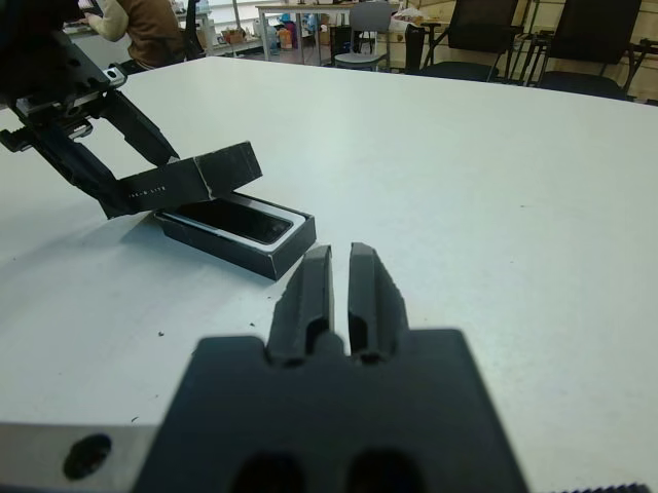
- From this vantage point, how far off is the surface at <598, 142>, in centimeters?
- 33.1cm from the camera.
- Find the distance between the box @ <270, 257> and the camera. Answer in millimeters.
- Somewhere near 174mm.
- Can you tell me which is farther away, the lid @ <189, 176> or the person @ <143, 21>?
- The person, I'd say.
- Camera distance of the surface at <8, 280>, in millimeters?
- Approximately 190mm.
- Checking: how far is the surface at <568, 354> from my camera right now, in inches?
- 5.5in, roughly.
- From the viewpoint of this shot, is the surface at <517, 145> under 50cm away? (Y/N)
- Y
